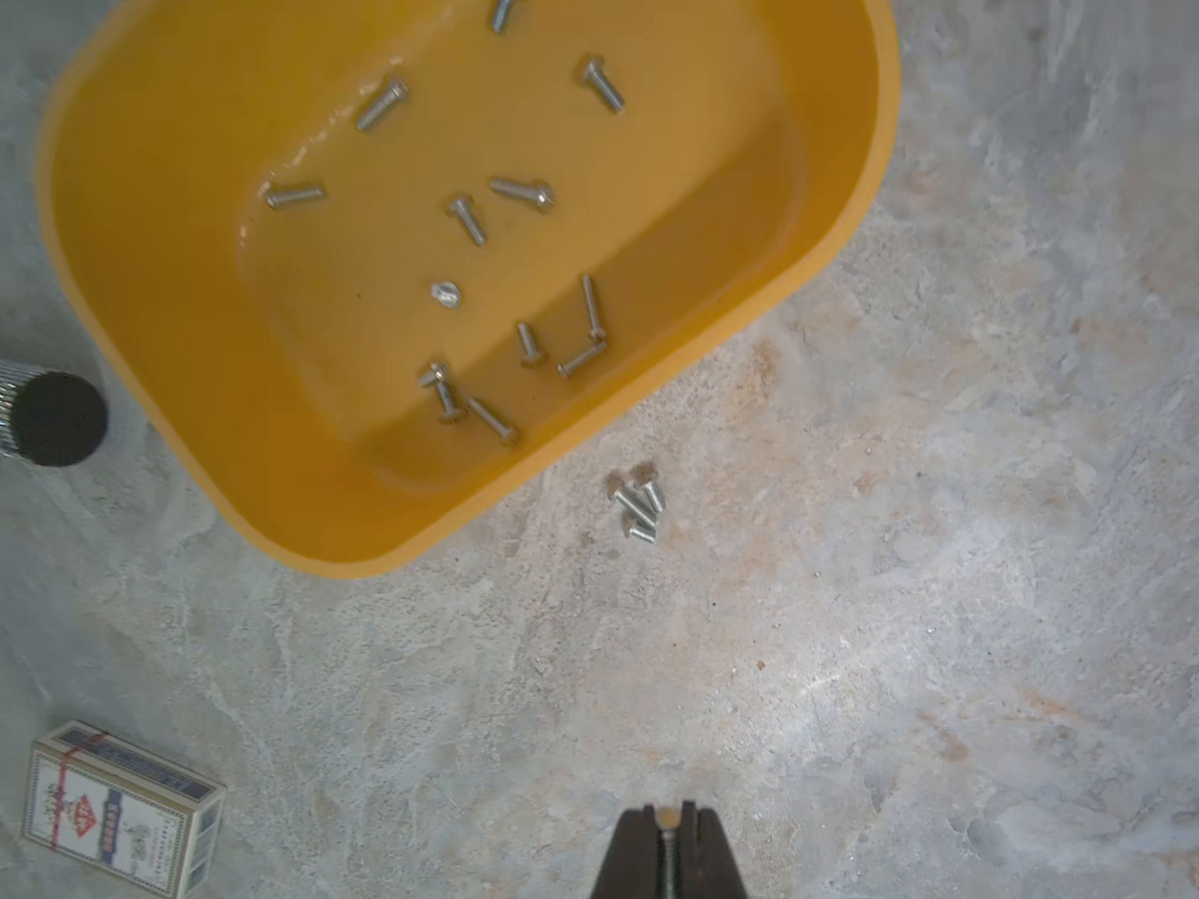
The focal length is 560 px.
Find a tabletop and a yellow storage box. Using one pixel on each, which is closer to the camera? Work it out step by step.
Tabletop: pixel (1024, 549), depth ≈ 22.6 cm
Yellow storage box: pixel (146, 244), depth ≈ 19.0 cm
Comparison: 19.0 < 22.6
Closer: yellow storage box
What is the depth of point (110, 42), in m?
0.157
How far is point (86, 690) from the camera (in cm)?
28.3
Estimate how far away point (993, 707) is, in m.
0.242
